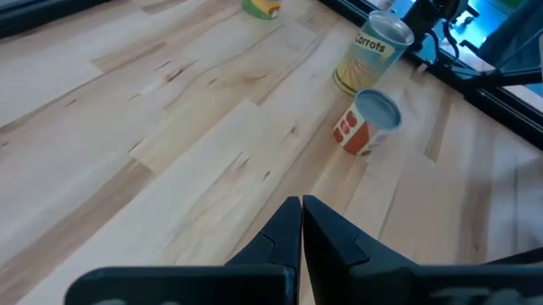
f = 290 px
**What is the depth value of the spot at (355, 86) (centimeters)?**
It's 42.2 cm away.

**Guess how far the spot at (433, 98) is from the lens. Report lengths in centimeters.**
I'd say 50.0 cm.

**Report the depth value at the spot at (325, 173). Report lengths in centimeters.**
Looks like 33.9 cm.

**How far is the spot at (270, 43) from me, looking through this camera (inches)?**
That's 17.5 in.

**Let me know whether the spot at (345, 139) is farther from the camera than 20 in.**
No.

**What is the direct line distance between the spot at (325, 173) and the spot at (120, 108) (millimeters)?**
Looks like 234 mm.

